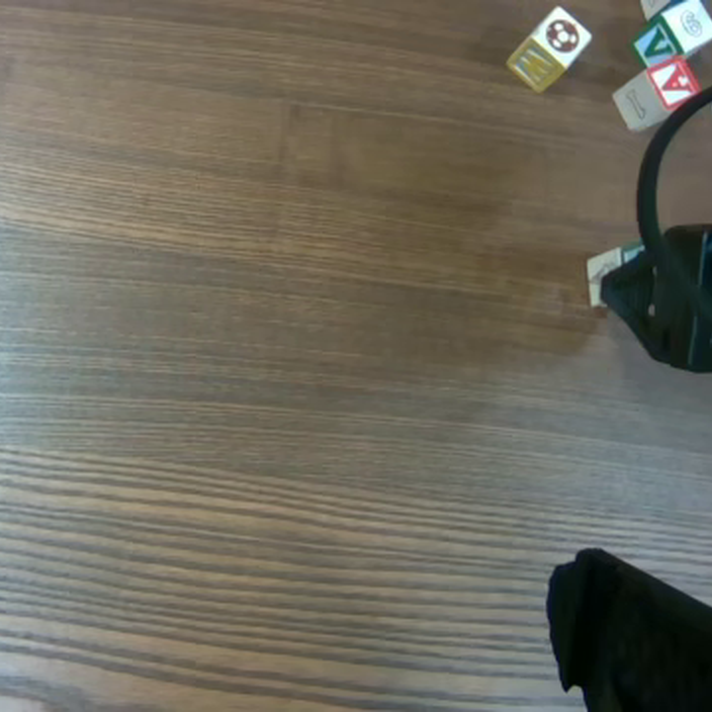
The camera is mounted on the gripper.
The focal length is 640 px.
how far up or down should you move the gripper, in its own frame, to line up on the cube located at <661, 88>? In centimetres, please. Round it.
5 up

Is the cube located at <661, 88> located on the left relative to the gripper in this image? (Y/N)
N.

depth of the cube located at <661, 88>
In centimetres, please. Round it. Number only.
39

